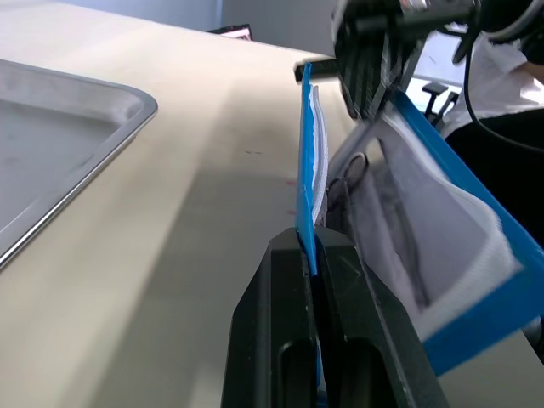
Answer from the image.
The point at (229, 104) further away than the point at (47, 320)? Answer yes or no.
Yes.
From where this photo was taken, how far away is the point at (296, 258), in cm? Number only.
7.2
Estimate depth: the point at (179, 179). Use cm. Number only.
22.9
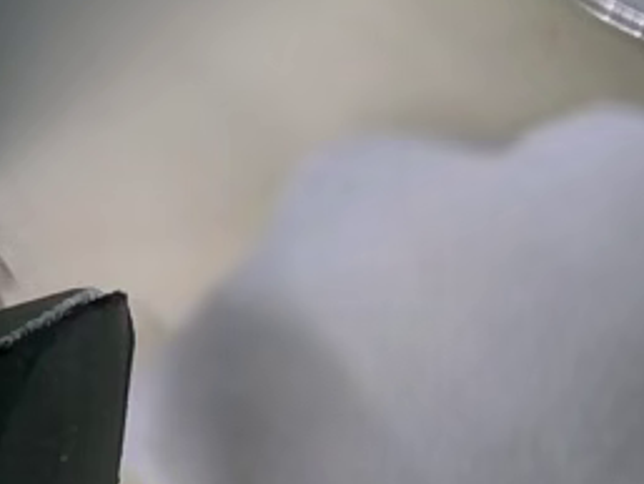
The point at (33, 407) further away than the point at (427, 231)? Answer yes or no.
No.
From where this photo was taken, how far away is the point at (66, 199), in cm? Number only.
15.4
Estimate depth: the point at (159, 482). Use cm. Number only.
12.2
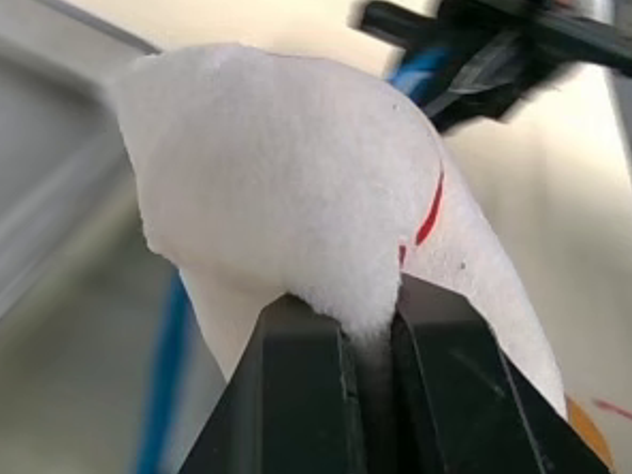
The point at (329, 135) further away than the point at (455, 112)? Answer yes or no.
No.
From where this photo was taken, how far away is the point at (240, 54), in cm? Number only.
10.4
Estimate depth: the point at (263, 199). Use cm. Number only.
9.1
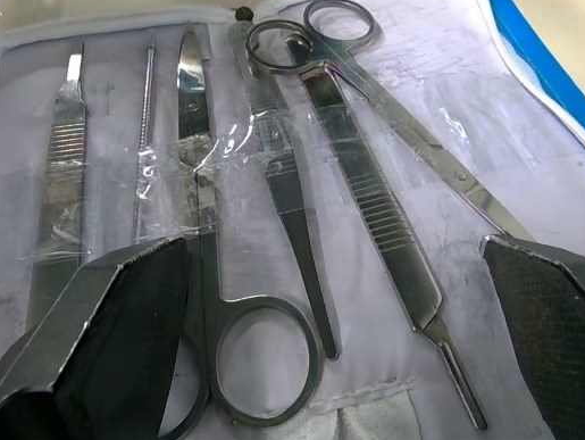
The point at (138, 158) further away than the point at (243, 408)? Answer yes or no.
Yes.
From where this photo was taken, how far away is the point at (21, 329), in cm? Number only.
9.3
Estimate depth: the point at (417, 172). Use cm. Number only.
11.3
